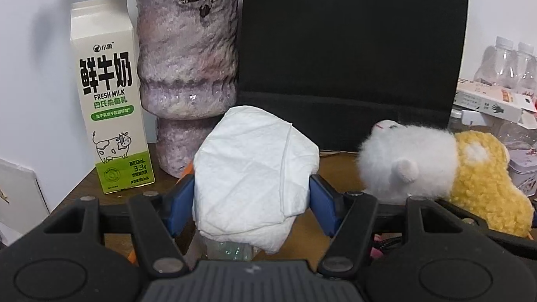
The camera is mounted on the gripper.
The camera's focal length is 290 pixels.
**Question:** Which side edge, right or left, would the milk carton at 101,33 leave the frame through if it took the longest horizontal path out?
**Answer:** right

**Question:** If a slot were cut just big enough for the black paper bag at 353,25 to pass through lying flat, could the white cloth at 254,165 also pass through it?
**Answer:** yes

